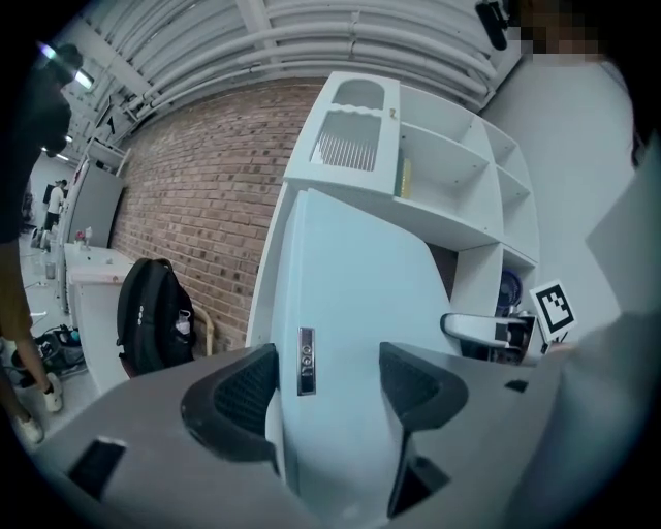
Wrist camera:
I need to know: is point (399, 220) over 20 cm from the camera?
yes
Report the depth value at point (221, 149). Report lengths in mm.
800 mm.
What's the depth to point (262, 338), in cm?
It's about 47.3 cm away.
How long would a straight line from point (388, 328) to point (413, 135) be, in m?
Just about 0.672 m.
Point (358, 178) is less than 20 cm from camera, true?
no
